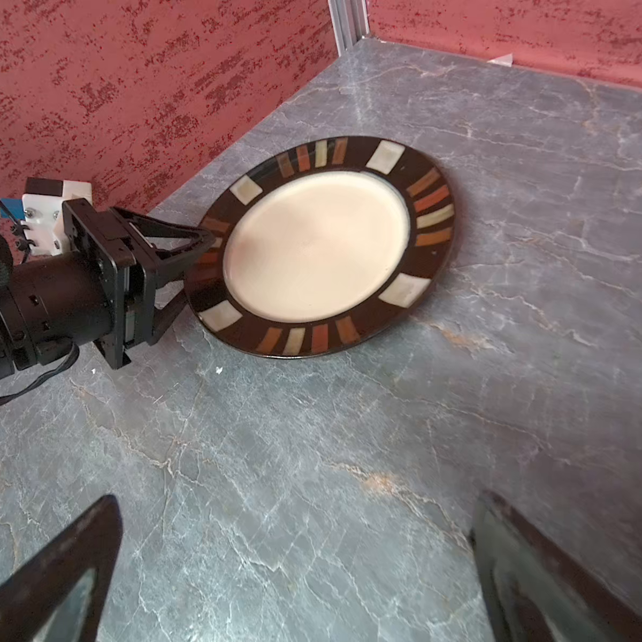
Verify: width of the larger dark-striped plate at (266, 337) > 30 centimetres? Return a boolean.
=> False
What's the range from the camera to the larger dark-striped plate at (266, 337) (cm)? Round it. Don't use digits.
=> Twenty-six centimetres
